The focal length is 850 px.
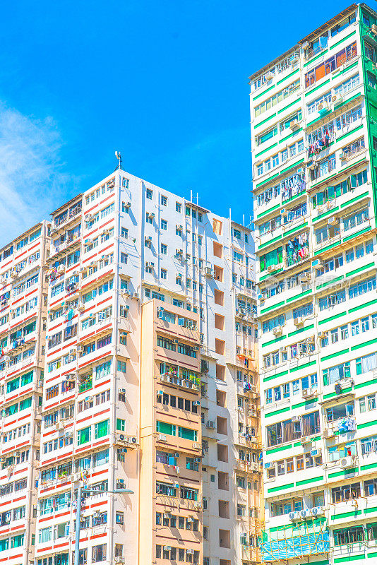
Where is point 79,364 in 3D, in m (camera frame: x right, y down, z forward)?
(-9.20, 6.94, 71.50)

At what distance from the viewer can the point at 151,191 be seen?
76.9 m

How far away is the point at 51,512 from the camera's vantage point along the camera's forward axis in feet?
227

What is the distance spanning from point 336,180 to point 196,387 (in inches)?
842

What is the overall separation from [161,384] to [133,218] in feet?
50.4

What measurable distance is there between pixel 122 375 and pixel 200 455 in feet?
29.8

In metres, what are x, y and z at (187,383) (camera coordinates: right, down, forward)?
(-0.09, 8.24, 69.44)

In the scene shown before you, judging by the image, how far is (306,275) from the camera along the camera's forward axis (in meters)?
59.9

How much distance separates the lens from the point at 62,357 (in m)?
74.4

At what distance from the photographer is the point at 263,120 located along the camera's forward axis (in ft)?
224

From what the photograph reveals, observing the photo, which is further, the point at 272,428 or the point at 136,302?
the point at 136,302

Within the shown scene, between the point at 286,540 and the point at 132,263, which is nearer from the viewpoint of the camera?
the point at 286,540

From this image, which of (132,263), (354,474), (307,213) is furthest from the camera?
(132,263)

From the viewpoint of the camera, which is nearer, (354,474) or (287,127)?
(354,474)

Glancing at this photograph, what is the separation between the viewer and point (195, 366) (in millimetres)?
71625

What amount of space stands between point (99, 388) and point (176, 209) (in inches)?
779

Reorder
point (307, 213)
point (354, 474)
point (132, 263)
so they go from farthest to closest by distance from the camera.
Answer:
point (132, 263) > point (307, 213) > point (354, 474)

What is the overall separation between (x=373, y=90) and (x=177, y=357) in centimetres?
2633

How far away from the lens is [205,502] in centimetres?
7131

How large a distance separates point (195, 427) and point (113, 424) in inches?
295

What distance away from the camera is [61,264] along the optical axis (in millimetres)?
78875

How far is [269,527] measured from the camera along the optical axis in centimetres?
5734

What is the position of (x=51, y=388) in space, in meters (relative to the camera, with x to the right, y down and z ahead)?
(-12.11, 9.31, 74.75)
